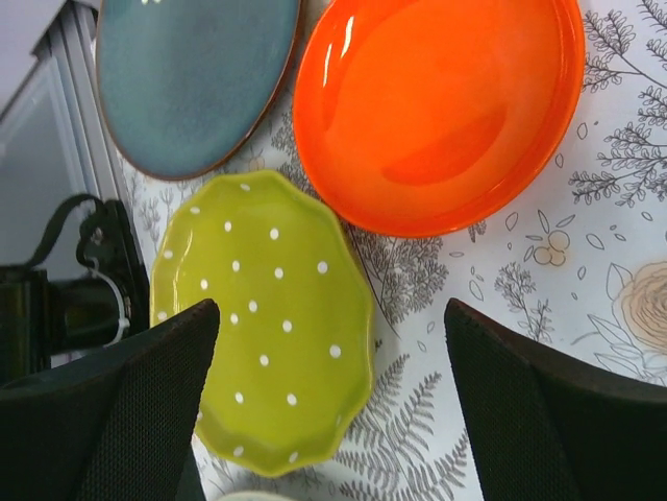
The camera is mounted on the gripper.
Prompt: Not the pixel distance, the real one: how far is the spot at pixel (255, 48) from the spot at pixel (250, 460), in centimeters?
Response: 27.0 centimeters.

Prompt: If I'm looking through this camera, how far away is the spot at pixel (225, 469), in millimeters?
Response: 313 millimeters.

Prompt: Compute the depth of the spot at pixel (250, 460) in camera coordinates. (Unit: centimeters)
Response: 26.7 centimeters.

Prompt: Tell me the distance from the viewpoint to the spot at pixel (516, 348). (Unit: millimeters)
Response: 96 millimeters.

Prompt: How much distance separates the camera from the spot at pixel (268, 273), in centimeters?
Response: 27.2 centimeters.

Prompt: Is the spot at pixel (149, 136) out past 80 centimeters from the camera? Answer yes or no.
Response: No.

